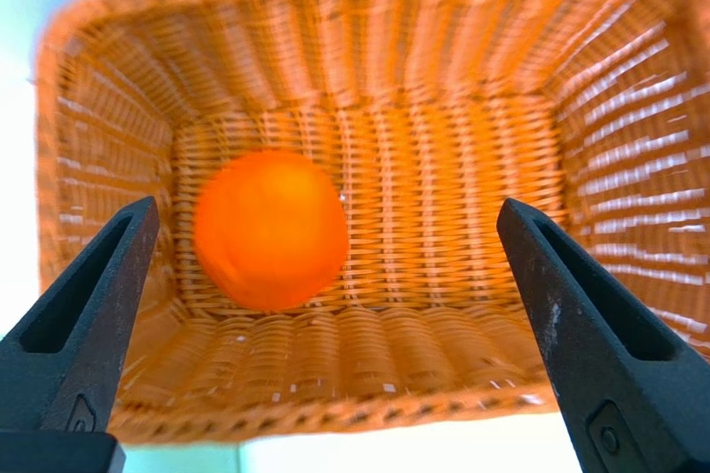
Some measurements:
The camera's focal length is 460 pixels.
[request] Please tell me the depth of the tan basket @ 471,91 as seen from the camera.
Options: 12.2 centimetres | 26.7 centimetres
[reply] 26.7 centimetres
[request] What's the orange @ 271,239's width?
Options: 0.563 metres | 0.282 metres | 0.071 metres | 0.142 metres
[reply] 0.071 metres
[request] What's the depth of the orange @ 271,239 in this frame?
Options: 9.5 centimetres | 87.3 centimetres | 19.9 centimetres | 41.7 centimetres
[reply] 19.9 centimetres
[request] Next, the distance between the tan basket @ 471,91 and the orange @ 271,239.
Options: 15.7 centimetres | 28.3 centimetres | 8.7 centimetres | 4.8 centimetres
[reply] 15.7 centimetres
